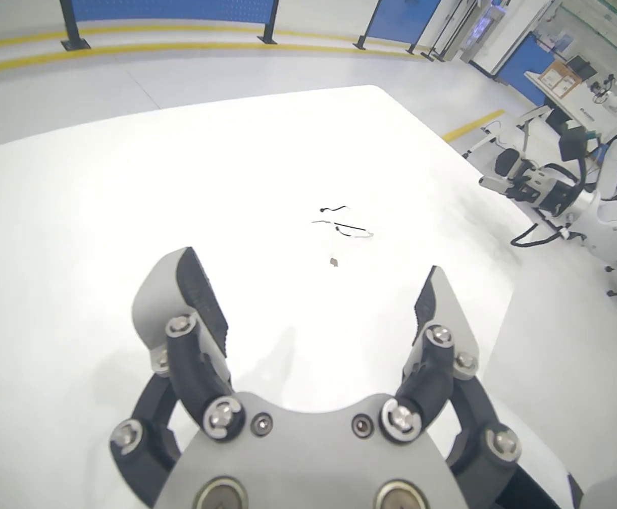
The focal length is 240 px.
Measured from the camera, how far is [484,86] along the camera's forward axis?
3.692 meters

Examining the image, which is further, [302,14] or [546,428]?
[302,14]

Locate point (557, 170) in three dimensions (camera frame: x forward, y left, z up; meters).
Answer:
(1.851, -2.085, 0.707)

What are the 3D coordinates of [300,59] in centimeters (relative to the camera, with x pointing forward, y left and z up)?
(213.6, 7.6, 177.6)

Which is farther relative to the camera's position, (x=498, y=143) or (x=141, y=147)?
(x=498, y=143)

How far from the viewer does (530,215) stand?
196.1 centimetres

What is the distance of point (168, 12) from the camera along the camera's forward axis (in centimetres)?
147.9

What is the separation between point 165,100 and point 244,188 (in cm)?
140.1

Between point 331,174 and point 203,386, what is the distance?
396 mm

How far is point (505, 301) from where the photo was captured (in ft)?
1.290

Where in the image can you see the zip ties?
(342, 226)

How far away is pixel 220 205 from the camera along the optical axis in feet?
1.004

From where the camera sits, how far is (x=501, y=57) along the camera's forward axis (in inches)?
147.60

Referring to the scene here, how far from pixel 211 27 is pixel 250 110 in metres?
2.065

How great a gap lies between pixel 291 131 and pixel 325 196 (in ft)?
0.523

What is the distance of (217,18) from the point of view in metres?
1.694

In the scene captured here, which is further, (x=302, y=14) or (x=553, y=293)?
(x=302, y=14)

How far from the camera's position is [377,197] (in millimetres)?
425
